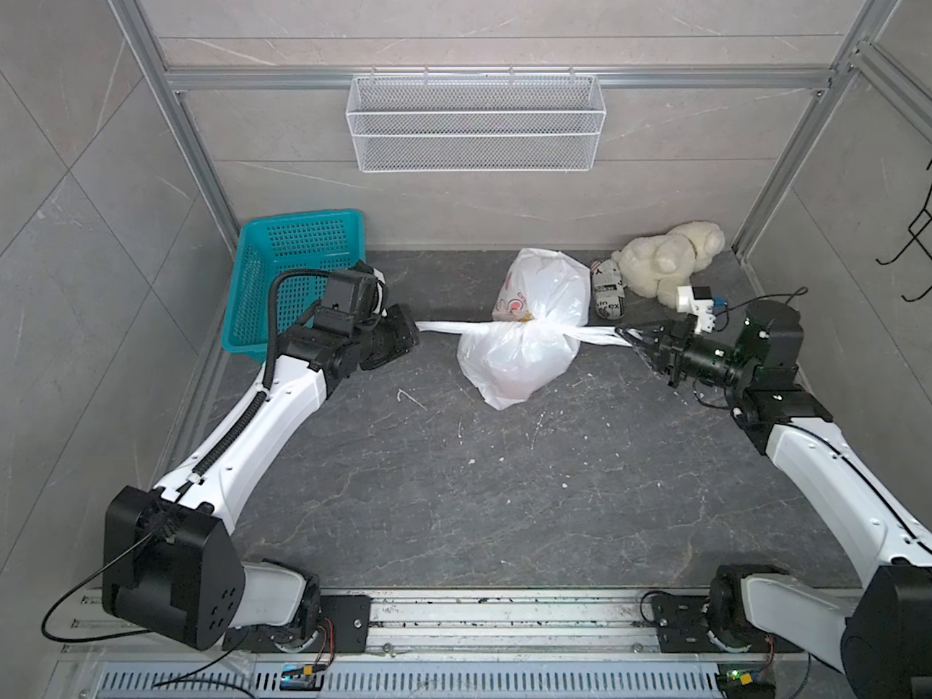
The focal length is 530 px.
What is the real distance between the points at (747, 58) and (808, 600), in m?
0.830
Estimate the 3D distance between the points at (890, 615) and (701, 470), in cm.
50.5
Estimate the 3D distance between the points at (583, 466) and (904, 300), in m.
0.550
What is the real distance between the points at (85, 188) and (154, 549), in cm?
56.6
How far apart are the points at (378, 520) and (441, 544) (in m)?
0.109
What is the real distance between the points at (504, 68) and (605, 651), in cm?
92.6
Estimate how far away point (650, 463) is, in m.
0.910
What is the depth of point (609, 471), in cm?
89.9
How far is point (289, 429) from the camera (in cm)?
53.2
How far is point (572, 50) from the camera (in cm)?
91.6
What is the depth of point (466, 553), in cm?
81.9
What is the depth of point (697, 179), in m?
1.116
